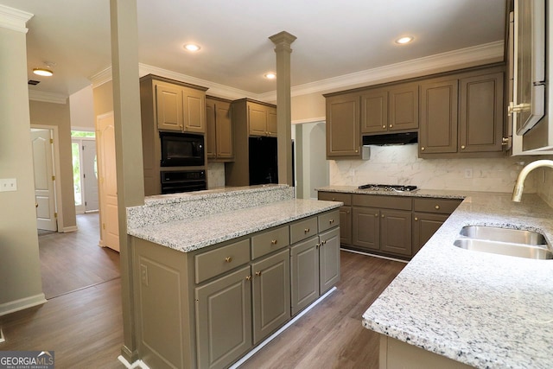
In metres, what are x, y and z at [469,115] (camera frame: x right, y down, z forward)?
(2.27, -0.81, 3.37)

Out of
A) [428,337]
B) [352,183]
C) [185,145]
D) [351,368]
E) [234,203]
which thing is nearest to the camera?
[428,337]

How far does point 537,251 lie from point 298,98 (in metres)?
4.22

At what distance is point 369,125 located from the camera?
4.06 m

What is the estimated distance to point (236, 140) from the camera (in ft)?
15.8

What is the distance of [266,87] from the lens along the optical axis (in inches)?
205

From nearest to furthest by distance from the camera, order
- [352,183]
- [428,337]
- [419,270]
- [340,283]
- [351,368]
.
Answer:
[428,337]
[419,270]
[351,368]
[340,283]
[352,183]

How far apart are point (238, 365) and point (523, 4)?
90.7 inches

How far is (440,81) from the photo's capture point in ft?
11.6

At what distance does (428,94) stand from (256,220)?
9.60 feet

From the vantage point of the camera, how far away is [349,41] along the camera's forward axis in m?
3.24

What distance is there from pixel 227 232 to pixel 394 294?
3.58 ft

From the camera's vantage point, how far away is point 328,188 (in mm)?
4285

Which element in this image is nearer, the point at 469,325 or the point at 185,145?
the point at 469,325

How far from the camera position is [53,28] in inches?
112

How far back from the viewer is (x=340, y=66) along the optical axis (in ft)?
13.3

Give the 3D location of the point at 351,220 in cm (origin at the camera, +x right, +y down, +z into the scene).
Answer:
(105, 51, 403)

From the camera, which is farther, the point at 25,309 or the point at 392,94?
the point at 392,94

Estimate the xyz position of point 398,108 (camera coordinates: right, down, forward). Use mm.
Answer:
(1629, -1013, 3826)

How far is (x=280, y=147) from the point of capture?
128 inches

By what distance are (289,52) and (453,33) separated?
1767 millimetres

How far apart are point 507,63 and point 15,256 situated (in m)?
5.12
